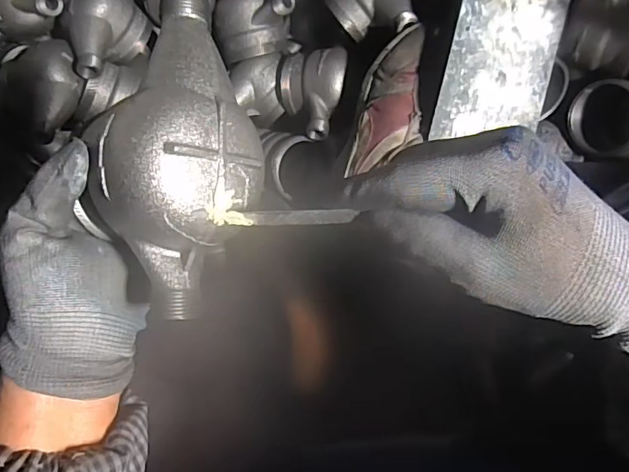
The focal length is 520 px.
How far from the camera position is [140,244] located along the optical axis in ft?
0.782

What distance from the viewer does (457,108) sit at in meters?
0.479

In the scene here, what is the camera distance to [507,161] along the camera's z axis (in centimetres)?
20.5

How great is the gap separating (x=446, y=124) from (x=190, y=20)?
293 mm

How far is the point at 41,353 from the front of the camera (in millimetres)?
242

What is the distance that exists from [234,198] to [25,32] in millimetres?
459

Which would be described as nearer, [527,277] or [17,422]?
[527,277]

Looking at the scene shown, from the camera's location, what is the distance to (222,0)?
1.889 ft

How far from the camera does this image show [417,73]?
0.497 m

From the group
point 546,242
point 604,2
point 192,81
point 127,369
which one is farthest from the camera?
point 604,2

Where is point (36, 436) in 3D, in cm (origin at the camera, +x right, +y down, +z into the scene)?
(-13.3, 9.5, 24.6)

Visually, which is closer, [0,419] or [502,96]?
[0,419]

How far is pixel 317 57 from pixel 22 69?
0.316 metres

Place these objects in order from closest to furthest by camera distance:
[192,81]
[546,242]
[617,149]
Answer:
[546,242]
[192,81]
[617,149]

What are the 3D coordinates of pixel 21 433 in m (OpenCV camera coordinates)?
(-0.138, 0.092, 0.243)

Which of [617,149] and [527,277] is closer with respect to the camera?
[527,277]

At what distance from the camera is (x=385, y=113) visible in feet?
1.647

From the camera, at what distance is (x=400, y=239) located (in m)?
0.233

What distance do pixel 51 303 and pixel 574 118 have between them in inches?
21.45

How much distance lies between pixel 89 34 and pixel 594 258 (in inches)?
19.96

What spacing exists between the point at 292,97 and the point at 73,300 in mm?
400

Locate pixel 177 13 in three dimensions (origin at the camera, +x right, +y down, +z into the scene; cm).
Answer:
(-6.9, -11.2, 24.9)

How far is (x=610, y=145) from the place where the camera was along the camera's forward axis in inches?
21.95
